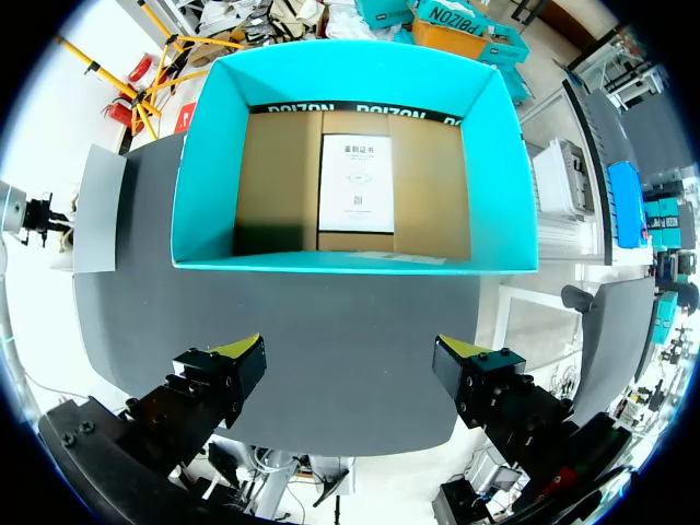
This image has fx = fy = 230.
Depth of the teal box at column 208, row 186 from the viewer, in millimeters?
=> Around 252mm
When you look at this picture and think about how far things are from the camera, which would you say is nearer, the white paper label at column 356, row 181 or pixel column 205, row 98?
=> Pixel column 205, row 98
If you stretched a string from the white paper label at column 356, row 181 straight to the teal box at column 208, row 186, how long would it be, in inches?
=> Around 8.6in
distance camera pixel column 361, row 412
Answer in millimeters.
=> Around 354mm
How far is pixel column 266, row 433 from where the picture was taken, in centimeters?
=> Around 35.2cm
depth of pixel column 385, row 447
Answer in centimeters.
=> Around 35.7cm
